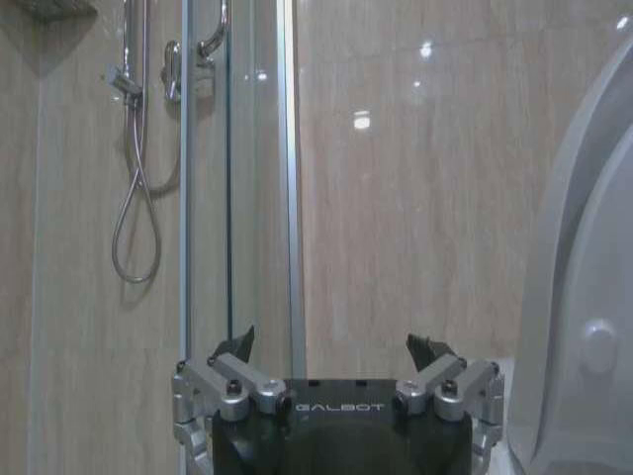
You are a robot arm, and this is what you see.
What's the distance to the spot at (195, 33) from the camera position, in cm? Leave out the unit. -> 52.3
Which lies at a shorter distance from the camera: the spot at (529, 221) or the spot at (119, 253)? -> spot at (529, 221)
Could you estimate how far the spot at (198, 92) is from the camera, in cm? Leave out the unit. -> 50.7
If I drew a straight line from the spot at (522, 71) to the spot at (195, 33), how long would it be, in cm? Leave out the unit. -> 81.1
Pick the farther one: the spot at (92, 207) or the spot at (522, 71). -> spot at (92, 207)
